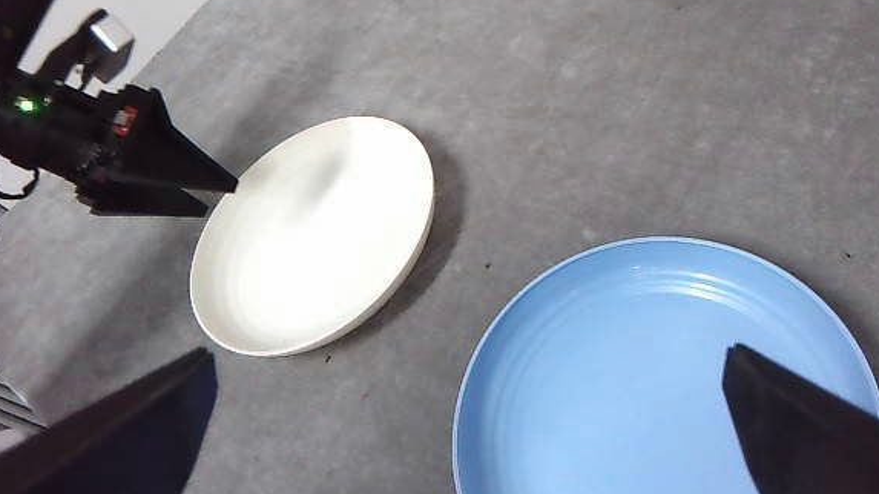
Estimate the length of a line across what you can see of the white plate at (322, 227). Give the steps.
Real size ≈ 19.8 cm
Edge pixels: (212, 338), (414, 136)
Size in the image = sqrt((414 - 212)^2 + (338 - 136)^2) = 286 px
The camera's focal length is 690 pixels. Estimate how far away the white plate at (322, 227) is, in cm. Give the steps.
Depth = focal length * real size / size in the image = 690 * 19.8 / 286 = 47.8 cm
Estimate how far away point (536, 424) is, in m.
0.364
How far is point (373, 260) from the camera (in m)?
0.472
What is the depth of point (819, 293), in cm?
35.4
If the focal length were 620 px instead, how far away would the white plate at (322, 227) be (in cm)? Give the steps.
Depth = focal length * real size / size in the image = 620 * 19.8 / 286 = 42.9 cm
